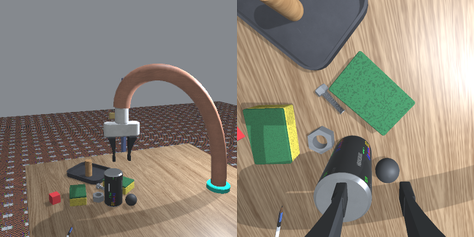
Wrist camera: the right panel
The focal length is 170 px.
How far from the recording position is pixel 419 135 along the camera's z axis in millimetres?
285

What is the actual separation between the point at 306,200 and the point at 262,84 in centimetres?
22.9

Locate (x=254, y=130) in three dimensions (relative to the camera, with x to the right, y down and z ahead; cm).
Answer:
(-15.3, 1.8, 27.0)

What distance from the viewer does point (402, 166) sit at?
0.994 feet

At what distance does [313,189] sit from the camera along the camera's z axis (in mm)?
333

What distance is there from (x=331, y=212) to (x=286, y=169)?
24.3 cm

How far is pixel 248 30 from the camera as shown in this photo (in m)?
0.268

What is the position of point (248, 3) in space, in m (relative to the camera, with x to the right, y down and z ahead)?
(-0.151, -0.164, 0.255)

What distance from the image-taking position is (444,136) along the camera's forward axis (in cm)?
28.1

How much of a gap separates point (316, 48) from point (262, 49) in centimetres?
8.4

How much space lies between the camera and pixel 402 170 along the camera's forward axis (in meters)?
0.305

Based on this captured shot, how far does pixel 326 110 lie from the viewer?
0.289 meters

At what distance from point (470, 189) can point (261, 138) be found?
1.263ft

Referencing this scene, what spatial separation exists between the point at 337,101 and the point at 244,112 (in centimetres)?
13.5

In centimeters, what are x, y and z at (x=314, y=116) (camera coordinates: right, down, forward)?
(-6.9, -0.4, 29.3)

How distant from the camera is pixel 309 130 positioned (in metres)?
0.301

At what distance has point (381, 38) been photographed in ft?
0.825
